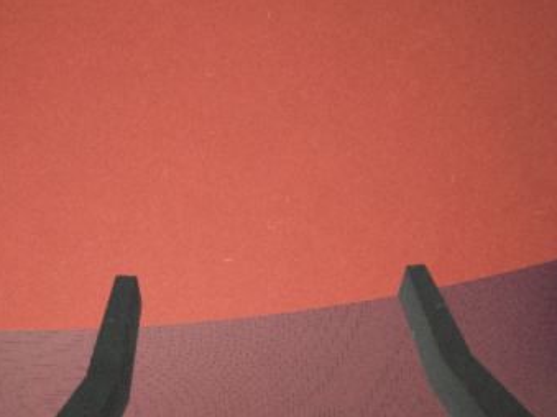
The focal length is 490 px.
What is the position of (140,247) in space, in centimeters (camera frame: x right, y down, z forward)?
(-11.3, 3.3, 38.9)

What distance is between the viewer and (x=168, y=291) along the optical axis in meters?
0.398

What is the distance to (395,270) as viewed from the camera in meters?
0.424

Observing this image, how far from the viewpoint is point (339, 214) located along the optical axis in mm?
407

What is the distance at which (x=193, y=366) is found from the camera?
116.9 centimetres

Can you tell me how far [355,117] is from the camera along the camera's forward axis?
0.394 metres

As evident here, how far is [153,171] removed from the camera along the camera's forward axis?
0.379 metres

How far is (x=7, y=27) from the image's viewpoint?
340 millimetres

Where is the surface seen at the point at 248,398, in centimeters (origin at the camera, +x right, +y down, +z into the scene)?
(-6.9, 49.7, 120.6)

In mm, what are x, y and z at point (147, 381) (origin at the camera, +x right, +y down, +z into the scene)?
(-325, 450, 1161)

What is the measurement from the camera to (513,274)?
1.256 m

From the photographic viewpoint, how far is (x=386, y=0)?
1.250ft
